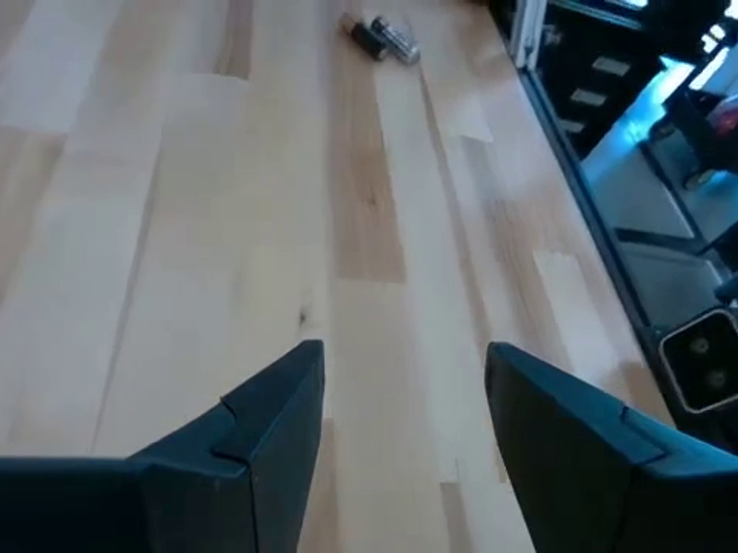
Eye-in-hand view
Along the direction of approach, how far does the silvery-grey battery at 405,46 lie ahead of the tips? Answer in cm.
33.1 cm

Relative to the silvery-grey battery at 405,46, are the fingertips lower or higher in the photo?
lower

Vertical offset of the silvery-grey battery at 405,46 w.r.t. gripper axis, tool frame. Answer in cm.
up: 9.6 cm

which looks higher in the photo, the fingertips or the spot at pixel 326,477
the fingertips

